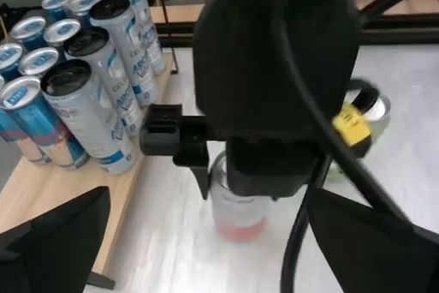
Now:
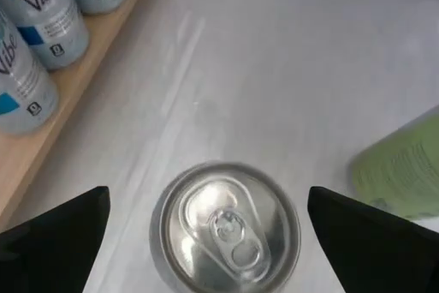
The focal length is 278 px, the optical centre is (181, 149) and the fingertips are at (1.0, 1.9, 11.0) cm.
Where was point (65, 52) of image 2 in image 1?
[136, 128]
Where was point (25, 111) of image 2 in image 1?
[125, 159]
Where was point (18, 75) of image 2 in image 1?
[124, 141]
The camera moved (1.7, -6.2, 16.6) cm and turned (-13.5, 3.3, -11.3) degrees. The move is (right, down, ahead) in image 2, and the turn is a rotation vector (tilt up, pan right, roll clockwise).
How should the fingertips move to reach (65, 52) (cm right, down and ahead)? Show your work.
Match in image 1: (136, 128)
Lens distortion: small
With the camera's turn undone = (136, 128) rotated by (13.5, -3.3, 11.3) degrees = (129, 49)
Disparity in x = 129 − 65 = 64 px
Pixels from centre = 129 − 181 = -52 px
Depth = (focal length × move right − pixels from centre × move ahead) ÷ disparity = (278 × 1.7 − (-52) × 16.6) ÷ 64 = (472.6 − (-863.2)) ÷ 64 = 1335.8 ÷ 64 = 20.9 cm
Right of the camera = (x − centre x) × depth ÷ focal length = (65 − 181) × 20.9 ÷ 278 = -8.7 cm
Down from the camera = (y − centre y) × depth ÷ focal length = (52 − 149) × 20.9 ÷ 278 = -7.3 cm
Offset = (right, down, depth) − fingertips = (-8.7, -7.3, 20.9) − (1.0, 1.9, 11.0) = (-9.7, -9.2, 9.9) cm
If I closed now, would that point be between the fingertips? no
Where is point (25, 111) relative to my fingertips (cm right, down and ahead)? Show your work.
Match in image 1: (125, 159)
Lens distortion: small
With the camera's turn undone = (125, 159) rotated by (13.5, -3.3, 11.3) degrees = (112, 79)
Disparity in x = 112 − 25 = 87 px
Pixels from centre = 112 − 181 = -69 px
Depth = (focal length × move right − pixels from centre × move ahead) ÷ disparity = (278 × 1.7 − (-69) × 16.6) ÷ 87 = (472.6 − (-1145.4)) ÷ 87 = 1618 ÷ 87 = 18.6 cm
Right of the camera ≈ -10.6 cm
Down from the camera ≈ -2.5 cm
Offset = (right, down, depth) − fingertips = (-10.6, -2.5, 18.6) − (1.0, 1.9, 11.0) = (-11.6, -4.4, 7.6) cm
If I closed now, would that point be between the fingertips? no
